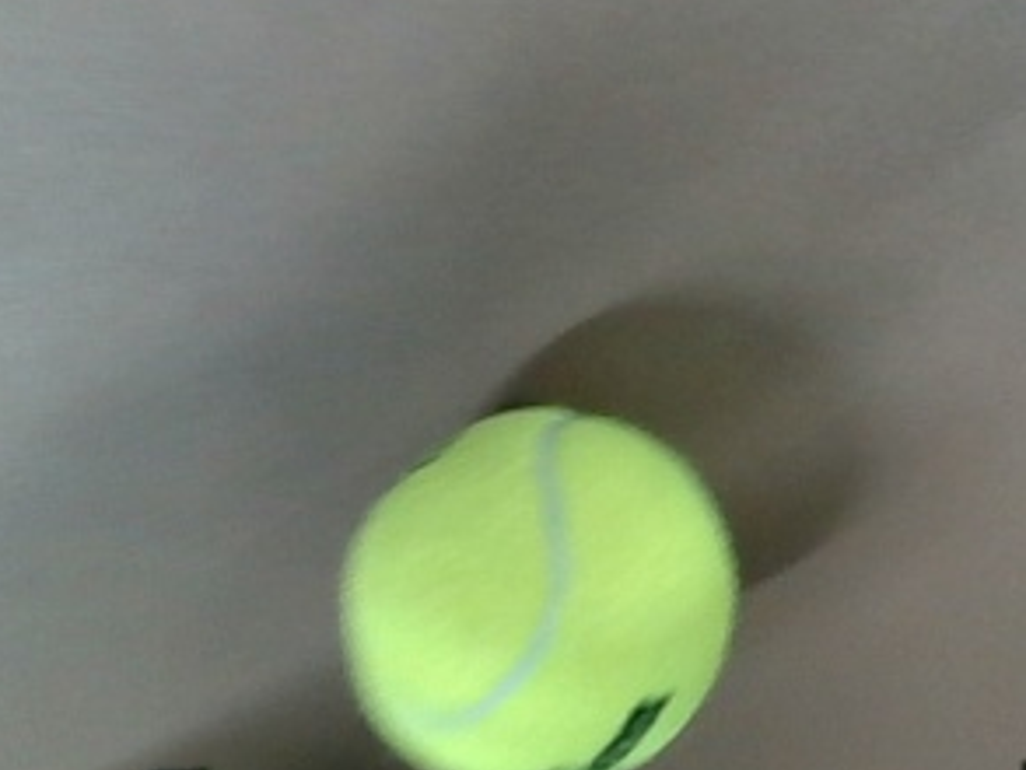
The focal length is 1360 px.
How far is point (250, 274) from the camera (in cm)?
26.1
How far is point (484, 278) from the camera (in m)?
0.26
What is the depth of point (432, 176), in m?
0.25
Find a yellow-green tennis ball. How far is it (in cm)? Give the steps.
Pixel: (544, 572)
Edge pixels: (344, 603), (737, 603)
Apparent size = 737 − 344 = 393 px
Physical size ≈ 6.8 cm
Distance from the camera = focal length × physical size ÷ apparent size = 1360 × 6.8 ÷ 393 = 23.5 cm
